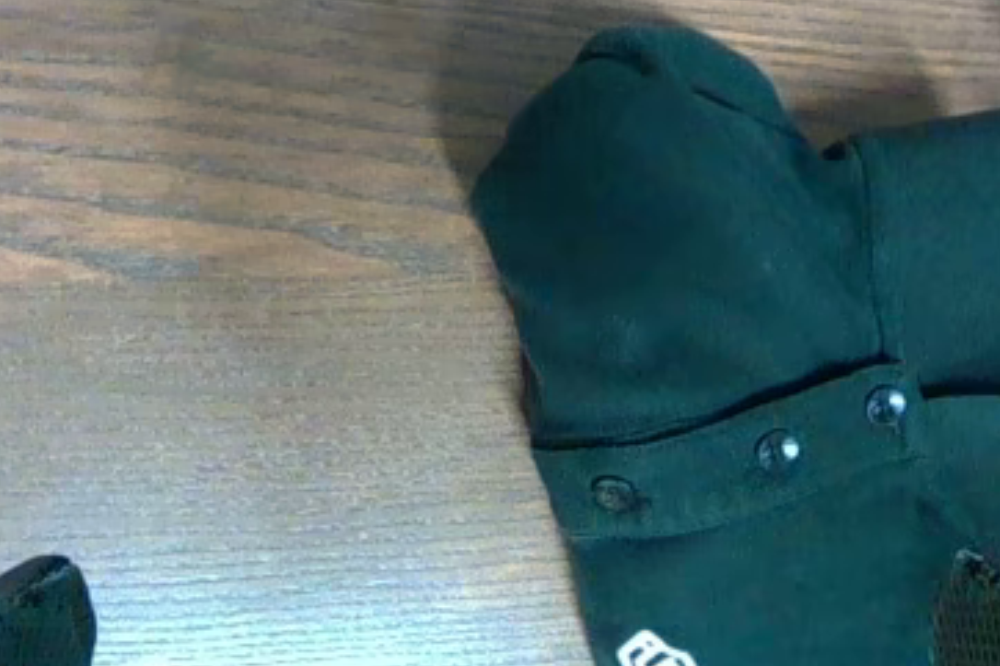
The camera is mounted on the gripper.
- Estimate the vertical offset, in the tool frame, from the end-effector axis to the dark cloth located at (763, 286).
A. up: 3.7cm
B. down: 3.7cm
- B. down: 3.7cm
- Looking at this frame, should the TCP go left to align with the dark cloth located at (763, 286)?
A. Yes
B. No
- B. No
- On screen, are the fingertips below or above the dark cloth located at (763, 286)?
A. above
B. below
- B. below
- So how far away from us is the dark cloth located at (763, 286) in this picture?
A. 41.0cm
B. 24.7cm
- B. 24.7cm
